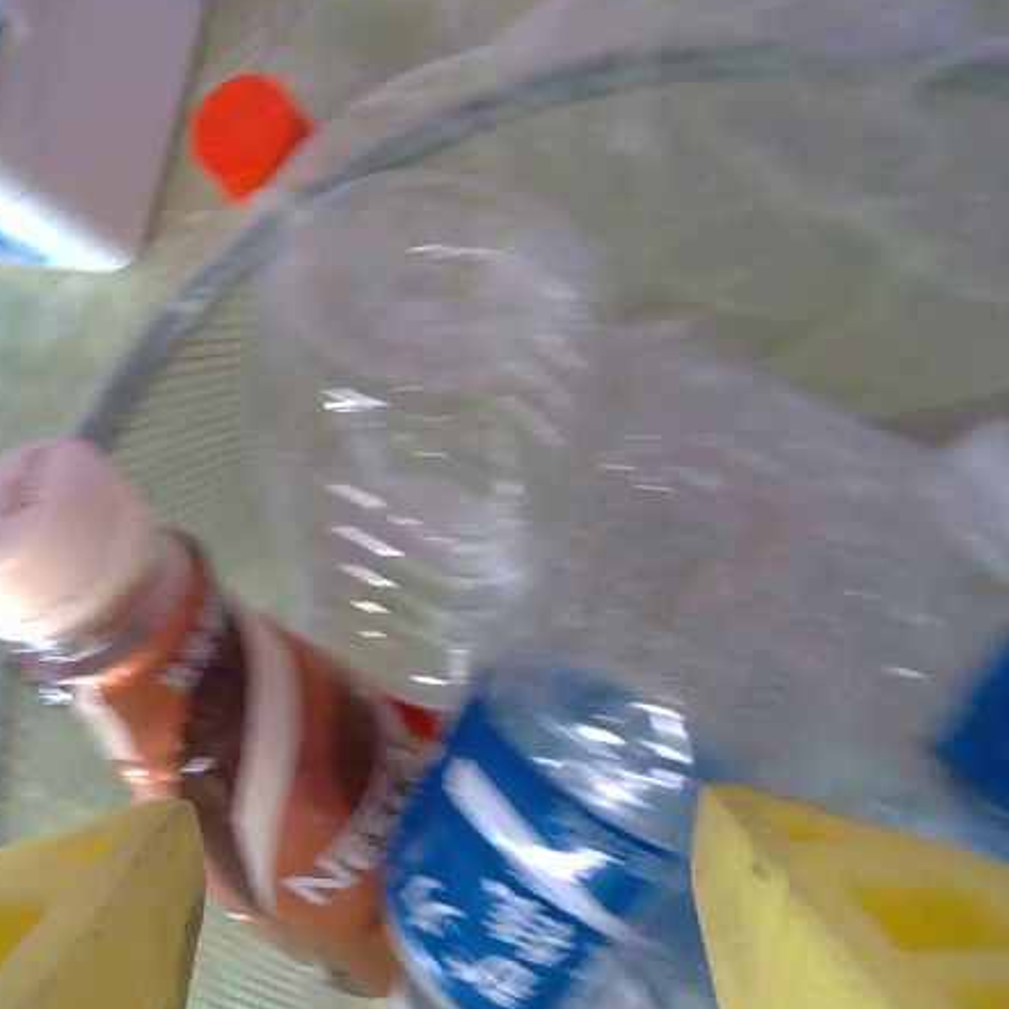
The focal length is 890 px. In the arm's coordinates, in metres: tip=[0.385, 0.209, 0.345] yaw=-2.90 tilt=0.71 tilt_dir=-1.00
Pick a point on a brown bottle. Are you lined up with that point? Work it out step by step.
Brown bottle: pixel (218, 714)
Spot straight below the gripper: (542, 784)
Error right in the picture ≈ -0.058 m
Error up in the picture ≈ 0.012 m
Picture right, in the arm's axes = (cos(yaw), sin(yaw)) = (cos(-2.90), sin(-2.90)) = (-0.971, -0.239)
Picture up, in the arm's axes = (-sin(yaw), cos(yaw)) = (0.239, -0.971)
Move = error right × picture right + error up × picture up = -0.058 × (-0.971, -0.239) + 0.012 × (0.239, -0.971) = (0.059, 0.002) m
New position = tip + move = (0.385, 0.209) + (0.059, 0.002) = (0.444, 0.211) m
Length of the move = √(0.059² + 0.002²) = 0.059 m
Lined up (within 0.02 m)? 0.059 ≥ 0.02, so no
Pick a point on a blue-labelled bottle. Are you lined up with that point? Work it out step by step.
Blue-labelled bottle: pixel (541, 875)
Spot straight below the gripper: (542, 784)
Error right in the picture ≈ -0.002 m
Error up in the picture ≈ -0.015 m
Picture right, in the arm's axes = (cos(yaw), sin(yaw)) = (cos(-2.90), sin(-2.90)) = (-0.971, -0.239)
Picture up, in the arm's axes = (-sin(yaw), cos(yaw)) = (0.239, -0.971)
Move = error right × picture right + error up × picture up = -0.002 × (-0.971, -0.239) + (-0.015) × (0.239, -0.971) = (-0.002, 0.015) m
New position = tip + move = (0.385, 0.209) + (-0.002, 0.015) = (0.383, 0.224) m
Length of the move = √((-0.002)² + 0.015²) = 0.015 m
Lined up (within 0.02 m)? 0.015 < 0.02, so yes
